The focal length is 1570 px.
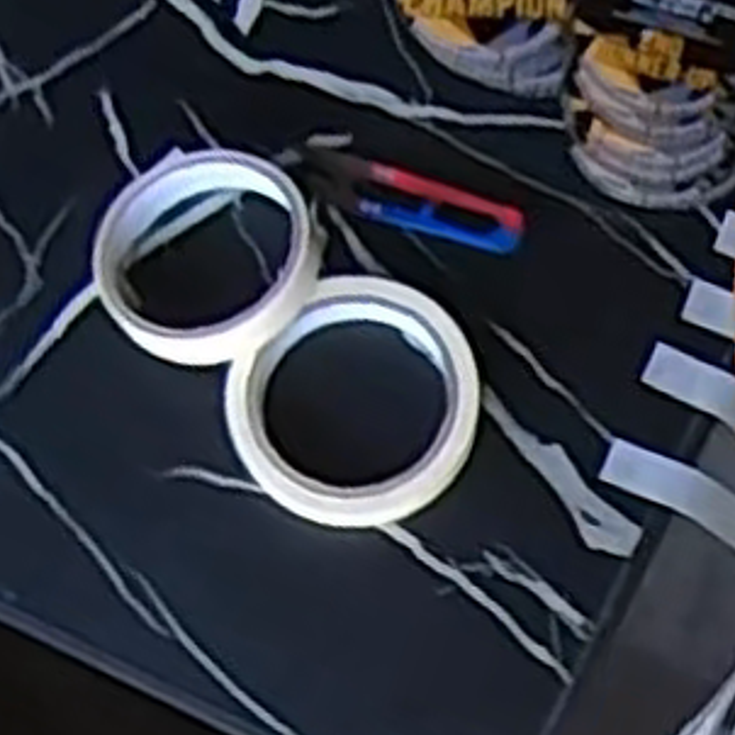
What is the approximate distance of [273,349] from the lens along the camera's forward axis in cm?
63.0

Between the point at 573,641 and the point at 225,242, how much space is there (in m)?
0.218

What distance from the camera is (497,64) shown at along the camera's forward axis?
0.638 m

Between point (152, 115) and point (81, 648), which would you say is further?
point (152, 115)

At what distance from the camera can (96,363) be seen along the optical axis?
643mm

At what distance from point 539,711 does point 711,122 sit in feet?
0.794

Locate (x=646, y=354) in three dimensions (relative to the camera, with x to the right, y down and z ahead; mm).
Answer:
(113, -6, 631)

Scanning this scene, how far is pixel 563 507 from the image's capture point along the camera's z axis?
615 millimetres

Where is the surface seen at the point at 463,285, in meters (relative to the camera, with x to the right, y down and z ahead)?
(0.039, -0.033, 0.642)

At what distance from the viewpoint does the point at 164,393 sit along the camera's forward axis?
25.15 inches

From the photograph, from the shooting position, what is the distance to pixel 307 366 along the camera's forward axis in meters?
0.642

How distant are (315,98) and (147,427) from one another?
0.508ft

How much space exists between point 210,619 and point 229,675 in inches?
0.91

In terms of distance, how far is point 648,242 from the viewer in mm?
642

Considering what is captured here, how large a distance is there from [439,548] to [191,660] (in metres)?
0.104

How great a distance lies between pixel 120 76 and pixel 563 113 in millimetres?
187

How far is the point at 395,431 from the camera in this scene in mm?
612

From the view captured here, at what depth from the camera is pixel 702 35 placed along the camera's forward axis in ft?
2.042

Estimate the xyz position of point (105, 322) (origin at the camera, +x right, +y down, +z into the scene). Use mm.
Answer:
(-103, -17, 645)
